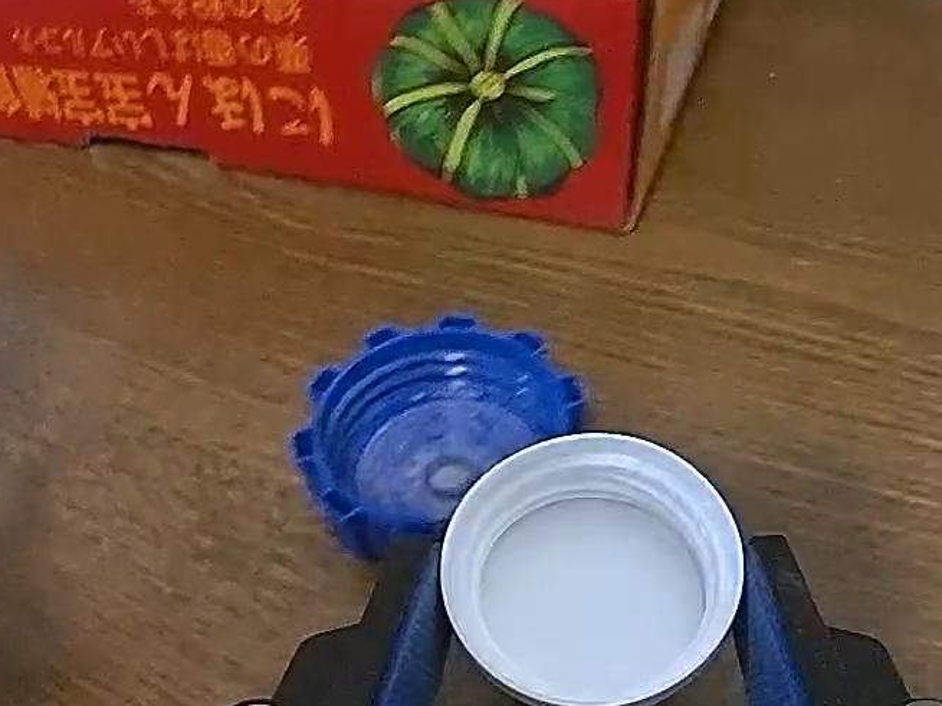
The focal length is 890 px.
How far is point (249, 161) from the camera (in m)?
0.246
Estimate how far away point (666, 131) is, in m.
0.251
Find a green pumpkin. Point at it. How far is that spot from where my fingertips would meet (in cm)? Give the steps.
Where the fingertips would meet: at (599, 569), depth ≈ 12.9 cm
Green pumpkin: at (481, 86), depth ≈ 20.5 cm
Forward = object depth − fingertip depth = 20.5 − 12.9 = 7.6 cm
Right of the fingertips ≈ -2.8 cm
Down from the fingertips ≈ -9.4 cm
Distance = √(forward² + right² + down²) = √(7.6² + (-2.8)² + (-9.4)²) = 12.4 cm
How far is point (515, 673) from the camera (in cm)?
10.3
